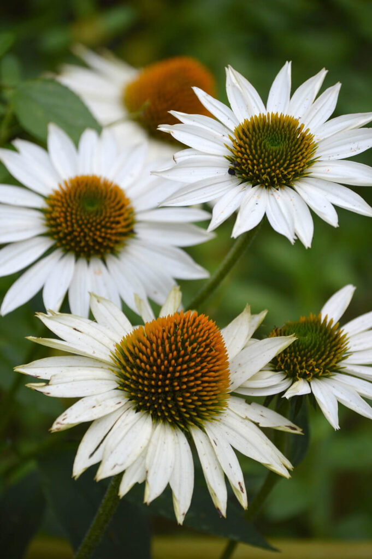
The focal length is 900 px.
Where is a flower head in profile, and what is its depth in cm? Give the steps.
Position in the image: (161, 397)
Opposite edges: (31, 339), (289, 464)
Size in pixels = sqrt((289 - 31)^2 + (464 - 339)^2) = 287 px
True size: about 8.6 cm
Distance from the camera = focal length * true size / size in pixels = 900 * 8.6 / 287 = 27.0 cm
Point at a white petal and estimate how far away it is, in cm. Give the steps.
Position in the image: (64, 367)
Opposite edges: (15, 369), (107, 367)
Size in pixels = sqrt((107 - 15)^2 + (369 - 367)^2) = 92 px
True size: about 2.8 cm
Distance from the camera = focal length * true size / size in pixels = 900 * 2.8 / 92 = 27.4 cm
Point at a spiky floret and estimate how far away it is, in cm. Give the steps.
Position in the image: (176, 369)
Opposite edges: (134, 329), (219, 412)
Size in pixels = sqrt((219 - 134)^2 + (412 - 329)^2) = 119 px
True size: about 3.7 cm
Distance from the camera = focal length * true size / size in pixels = 900 * 3.7 / 119 = 28.0 cm
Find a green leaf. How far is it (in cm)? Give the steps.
Position in the image: (205, 515)
Opposite edges: (131, 489), (273, 548)
Size in pixels = sqrt((273 - 131)^2 + (548 - 489)^2) = 154 px
True size: about 5.2 cm
Distance from the camera = focal length * true size / size in pixels = 900 * 5.2 / 154 = 30.4 cm
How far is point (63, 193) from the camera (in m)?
0.35
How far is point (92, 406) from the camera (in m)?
0.26
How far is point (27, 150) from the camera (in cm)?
36.3
